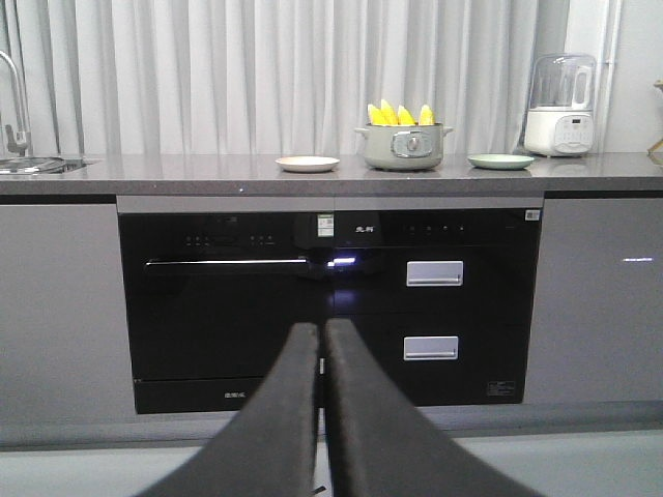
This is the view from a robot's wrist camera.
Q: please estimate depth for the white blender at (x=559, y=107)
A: ~1.86 m
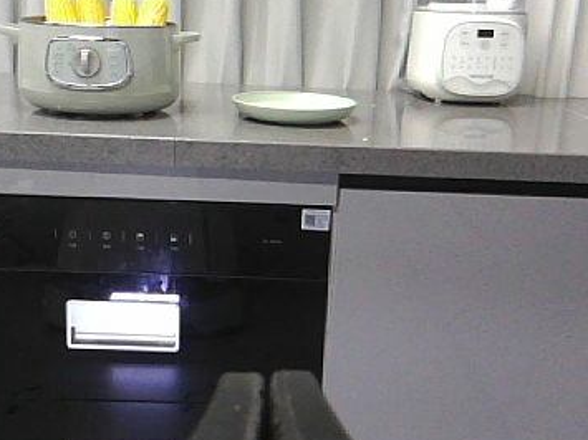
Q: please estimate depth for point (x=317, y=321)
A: ~1.21 m
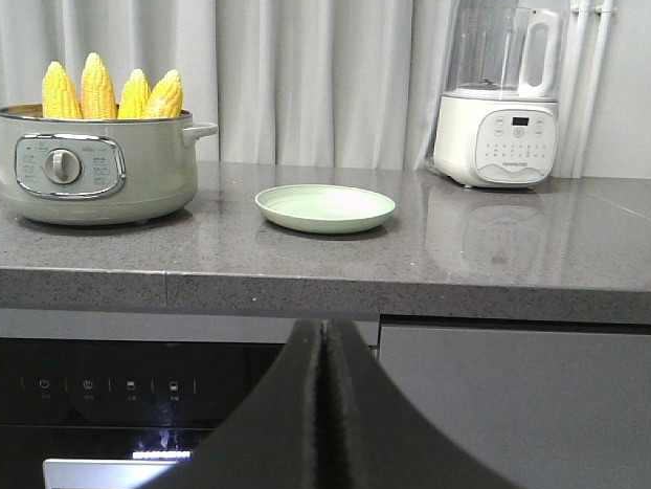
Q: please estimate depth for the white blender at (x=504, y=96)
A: ~0.93 m
